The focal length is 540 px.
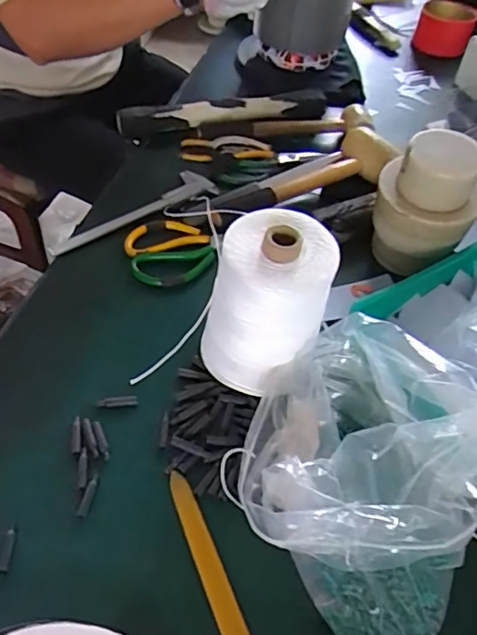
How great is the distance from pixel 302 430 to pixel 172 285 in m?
0.24

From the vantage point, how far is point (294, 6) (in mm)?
850

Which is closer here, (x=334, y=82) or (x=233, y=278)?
(x=233, y=278)

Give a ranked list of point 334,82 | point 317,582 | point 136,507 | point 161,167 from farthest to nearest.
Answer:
point 334,82 > point 161,167 > point 136,507 > point 317,582

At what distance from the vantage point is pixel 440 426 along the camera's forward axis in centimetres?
39.9

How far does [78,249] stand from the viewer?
65.3 cm

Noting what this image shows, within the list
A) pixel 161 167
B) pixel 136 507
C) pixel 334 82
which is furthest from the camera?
pixel 334 82

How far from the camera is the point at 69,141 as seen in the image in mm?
1083

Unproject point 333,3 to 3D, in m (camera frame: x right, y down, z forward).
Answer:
(0.146, -0.483, 0.828)

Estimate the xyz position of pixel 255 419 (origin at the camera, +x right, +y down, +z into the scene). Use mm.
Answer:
(15, 91, 486)

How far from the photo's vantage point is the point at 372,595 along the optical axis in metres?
0.41

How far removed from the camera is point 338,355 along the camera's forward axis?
1.641ft

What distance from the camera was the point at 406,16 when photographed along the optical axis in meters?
1.02

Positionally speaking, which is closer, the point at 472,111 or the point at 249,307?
the point at 249,307

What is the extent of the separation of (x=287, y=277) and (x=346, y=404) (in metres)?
0.17

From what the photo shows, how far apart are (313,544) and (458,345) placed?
206 millimetres

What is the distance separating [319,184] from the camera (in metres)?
0.73

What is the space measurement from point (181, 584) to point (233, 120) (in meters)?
0.62

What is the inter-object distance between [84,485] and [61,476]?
24 millimetres

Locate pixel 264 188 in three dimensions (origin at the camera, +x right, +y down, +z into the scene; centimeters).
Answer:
(3.5, -16.9, 71.1)

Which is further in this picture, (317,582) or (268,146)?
(268,146)

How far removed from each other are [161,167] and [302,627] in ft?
1.92

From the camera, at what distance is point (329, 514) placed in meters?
0.39
